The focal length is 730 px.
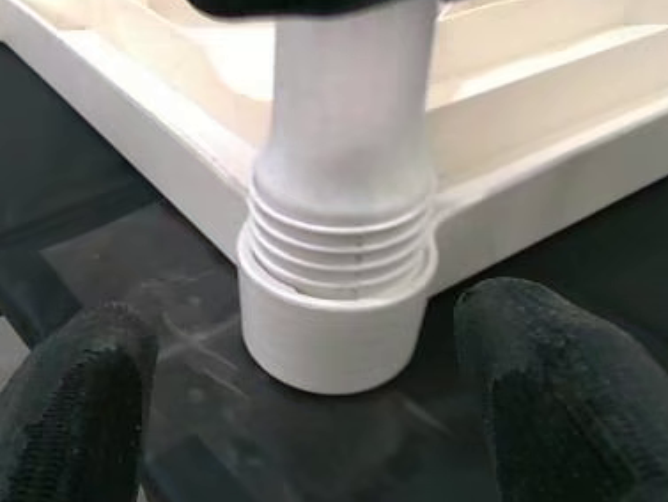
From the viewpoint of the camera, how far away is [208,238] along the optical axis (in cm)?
26.6

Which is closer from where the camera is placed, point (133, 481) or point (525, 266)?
point (133, 481)

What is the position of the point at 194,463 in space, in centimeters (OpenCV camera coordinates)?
(-3.6, 5.5, 18.6)

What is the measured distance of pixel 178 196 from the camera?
27.3 cm

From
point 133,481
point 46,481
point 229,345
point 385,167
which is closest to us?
point 46,481

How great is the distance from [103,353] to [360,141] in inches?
4.05

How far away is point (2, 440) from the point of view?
6.5 centimetres

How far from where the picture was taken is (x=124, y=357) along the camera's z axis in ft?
0.28

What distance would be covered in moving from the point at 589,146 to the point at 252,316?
0.436 feet

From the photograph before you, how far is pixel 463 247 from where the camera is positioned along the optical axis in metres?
0.24

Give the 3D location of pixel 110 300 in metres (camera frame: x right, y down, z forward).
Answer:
(-0.075, 0.016, 0.237)

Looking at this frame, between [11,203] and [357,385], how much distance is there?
0.17m

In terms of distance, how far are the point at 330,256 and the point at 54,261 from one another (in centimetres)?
11.9

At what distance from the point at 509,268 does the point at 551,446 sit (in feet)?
0.63

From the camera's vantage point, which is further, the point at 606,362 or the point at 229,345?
the point at 229,345

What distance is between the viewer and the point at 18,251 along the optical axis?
0.842 ft

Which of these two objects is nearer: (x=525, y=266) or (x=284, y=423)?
(x=284, y=423)

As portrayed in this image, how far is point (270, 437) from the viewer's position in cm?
19.4

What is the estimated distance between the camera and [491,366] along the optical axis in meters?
0.09

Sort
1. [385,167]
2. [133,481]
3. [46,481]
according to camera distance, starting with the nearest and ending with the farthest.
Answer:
[46,481]
[133,481]
[385,167]

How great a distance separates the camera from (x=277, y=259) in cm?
18.9

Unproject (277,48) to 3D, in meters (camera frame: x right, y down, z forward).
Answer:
(-0.013, -0.047, 0.168)

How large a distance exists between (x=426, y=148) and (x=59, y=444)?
0.14m
